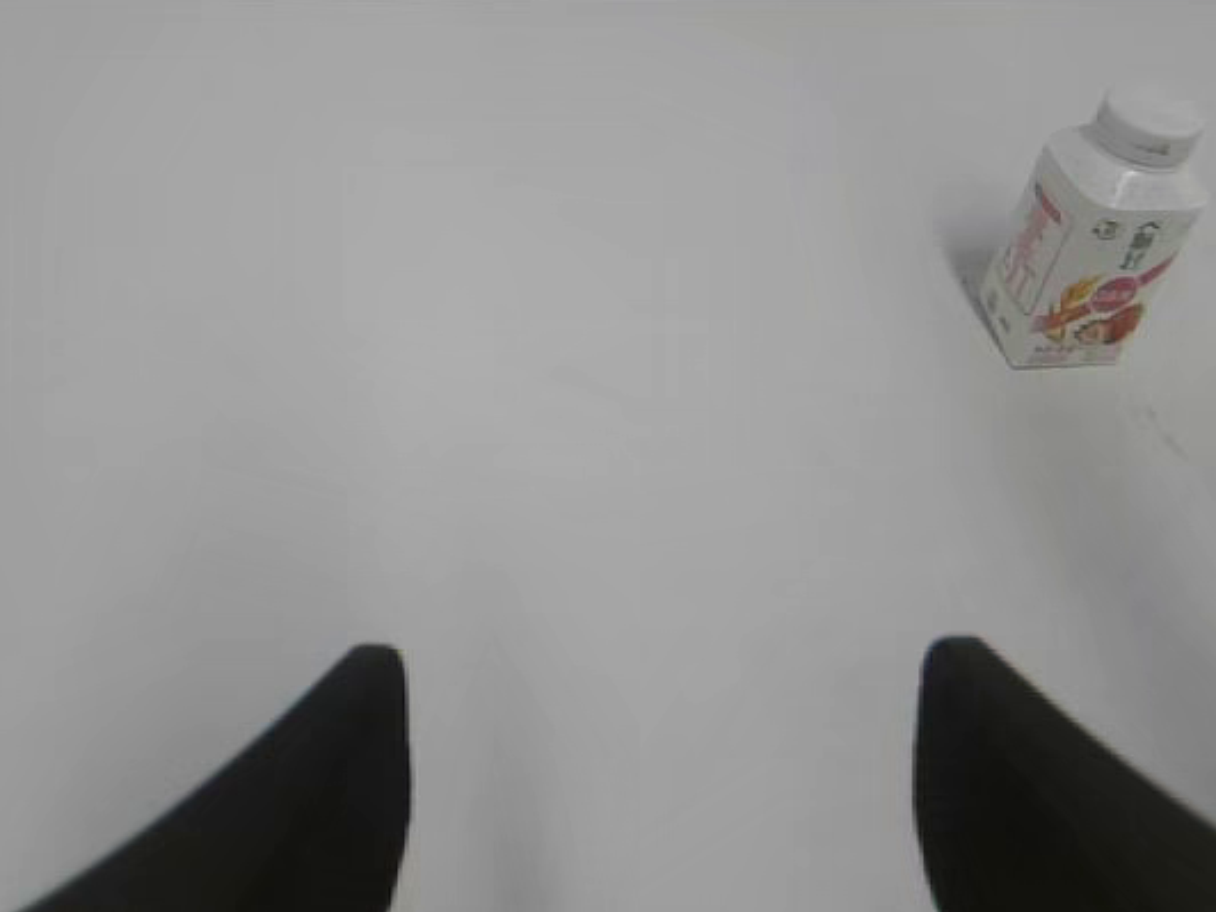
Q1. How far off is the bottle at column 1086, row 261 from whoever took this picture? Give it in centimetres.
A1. 46.2 centimetres

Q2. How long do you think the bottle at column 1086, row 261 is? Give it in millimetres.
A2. 123 millimetres

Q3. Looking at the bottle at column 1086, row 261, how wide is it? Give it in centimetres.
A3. 6.5 centimetres

